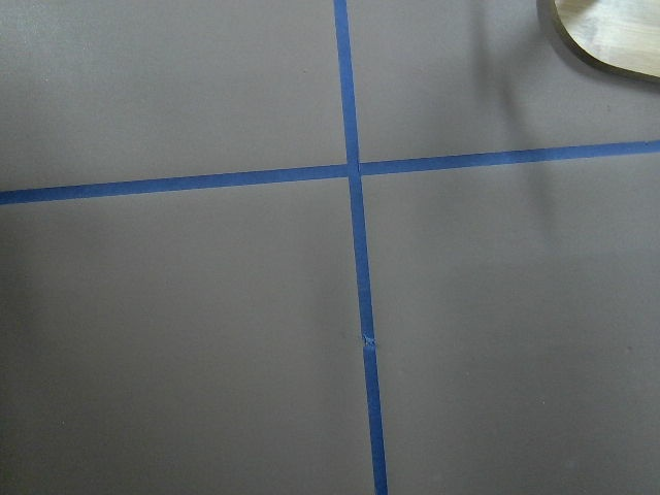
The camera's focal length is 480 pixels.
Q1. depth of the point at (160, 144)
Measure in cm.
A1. 36

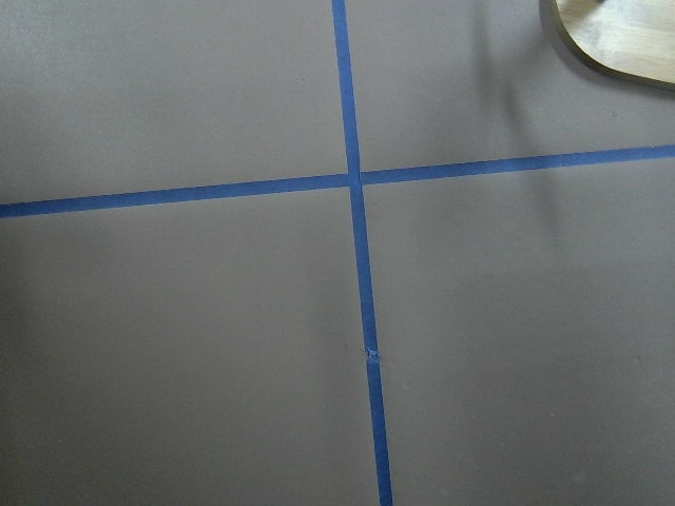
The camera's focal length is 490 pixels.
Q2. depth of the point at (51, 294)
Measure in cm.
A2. 36

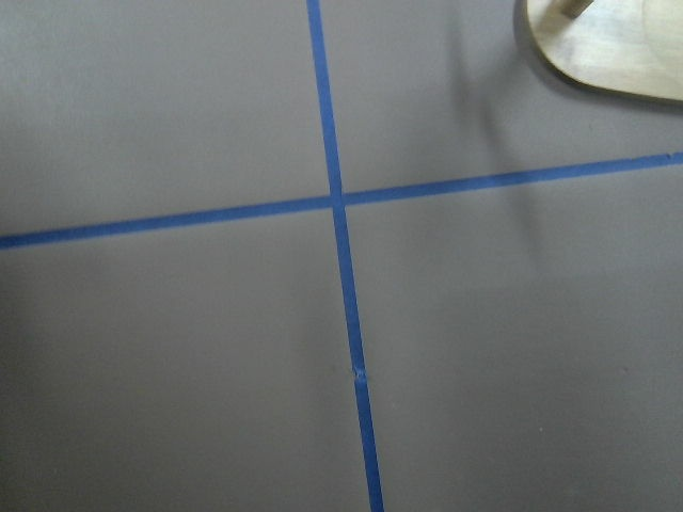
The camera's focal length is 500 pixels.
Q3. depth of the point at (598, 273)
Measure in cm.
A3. 39

